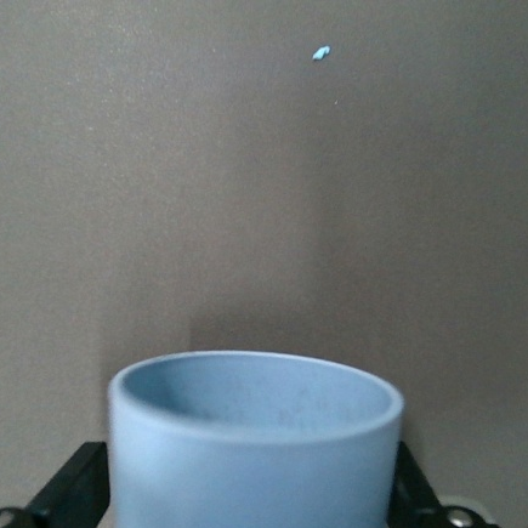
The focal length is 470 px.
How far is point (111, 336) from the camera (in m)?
0.173
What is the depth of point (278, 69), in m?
0.182
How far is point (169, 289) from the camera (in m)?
0.175
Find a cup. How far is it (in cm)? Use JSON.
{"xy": [254, 458], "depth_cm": 10.2}
